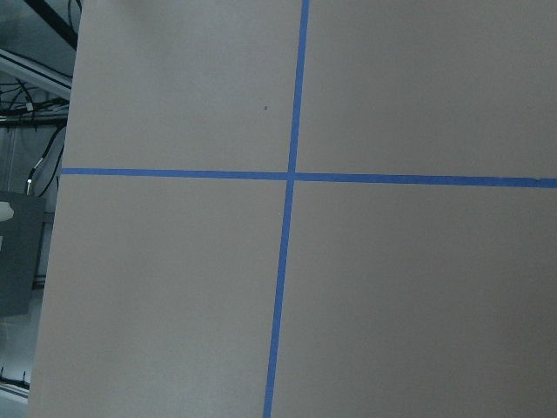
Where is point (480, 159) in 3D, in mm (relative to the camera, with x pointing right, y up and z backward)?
(218, 55, -435)

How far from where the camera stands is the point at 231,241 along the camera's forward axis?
532mm

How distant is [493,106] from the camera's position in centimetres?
43.6

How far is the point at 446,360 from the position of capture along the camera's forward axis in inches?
16.75

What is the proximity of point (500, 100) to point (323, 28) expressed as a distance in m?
0.231

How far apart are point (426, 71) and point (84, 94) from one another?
20.50 inches

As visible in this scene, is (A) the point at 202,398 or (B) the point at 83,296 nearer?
(A) the point at 202,398

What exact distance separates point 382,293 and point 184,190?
0.977 feet

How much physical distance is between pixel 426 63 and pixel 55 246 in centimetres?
59.9

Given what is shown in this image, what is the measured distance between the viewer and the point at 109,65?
64.1 centimetres

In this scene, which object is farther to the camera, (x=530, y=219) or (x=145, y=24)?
(x=145, y=24)

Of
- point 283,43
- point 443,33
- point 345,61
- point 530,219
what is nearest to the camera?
point 530,219

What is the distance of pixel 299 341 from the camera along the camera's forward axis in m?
0.484

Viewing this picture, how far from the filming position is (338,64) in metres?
0.505

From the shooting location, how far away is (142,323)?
56.8cm

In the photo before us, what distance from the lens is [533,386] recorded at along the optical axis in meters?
0.395

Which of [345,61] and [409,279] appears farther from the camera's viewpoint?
[345,61]

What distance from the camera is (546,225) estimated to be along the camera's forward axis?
0.406 m

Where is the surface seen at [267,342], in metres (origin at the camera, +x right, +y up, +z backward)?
(-0.013, -0.163, -0.499)

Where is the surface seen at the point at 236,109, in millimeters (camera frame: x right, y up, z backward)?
(-57, 138, -550)

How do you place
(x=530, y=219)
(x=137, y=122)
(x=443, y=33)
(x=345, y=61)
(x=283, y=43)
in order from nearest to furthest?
(x=530, y=219) → (x=443, y=33) → (x=345, y=61) → (x=283, y=43) → (x=137, y=122)

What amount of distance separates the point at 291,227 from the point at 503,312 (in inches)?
9.69

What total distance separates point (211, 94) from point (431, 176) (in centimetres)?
31.4
